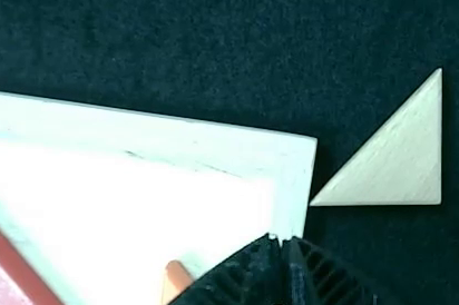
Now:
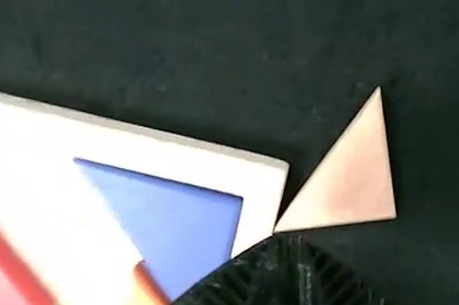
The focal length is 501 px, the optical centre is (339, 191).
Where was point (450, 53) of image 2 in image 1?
out of view
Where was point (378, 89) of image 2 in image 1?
[439, 69]
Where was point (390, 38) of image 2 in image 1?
[454, 19]
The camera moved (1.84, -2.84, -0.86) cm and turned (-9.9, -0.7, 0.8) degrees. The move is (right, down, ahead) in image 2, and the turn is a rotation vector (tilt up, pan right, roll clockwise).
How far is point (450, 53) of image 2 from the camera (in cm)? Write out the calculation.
Match in image 1: out of view, so can't triangulate
Estimated depth ~ 13.4 cm
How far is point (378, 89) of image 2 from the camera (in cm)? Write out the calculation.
Match in image 1: (439, 69)
Lens distortion: small
Corrected for the turn = (439, 69) rotated by (9.9, 0.7, -0.8) degrees = (449, -30)
Disparity in y = -30 - 89 = -119 px
Pixels from centre = -30 - 191 = -221 px
Depth = (focal length * move down - pixels from centre * move ahead) / disparity = (501 * (-2.84) - (-221) * (-0.86)) / (-119) = (-1422.84 - 190.06) / (-119) = -1612.9 / (-119) = 13.6 cm
